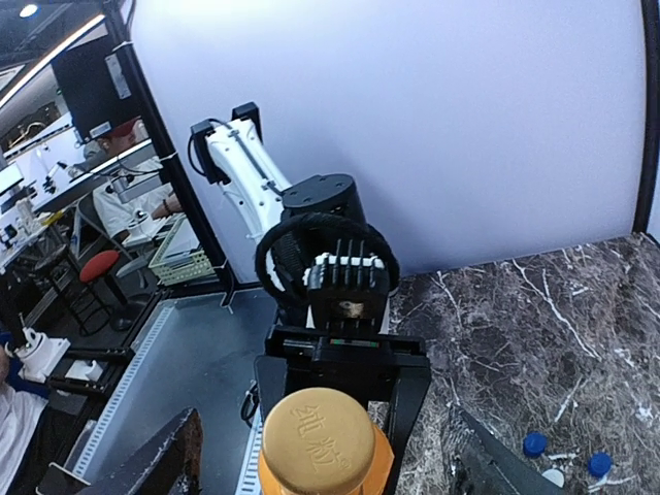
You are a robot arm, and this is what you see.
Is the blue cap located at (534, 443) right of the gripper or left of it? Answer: right
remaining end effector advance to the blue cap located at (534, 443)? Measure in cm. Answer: 14.3
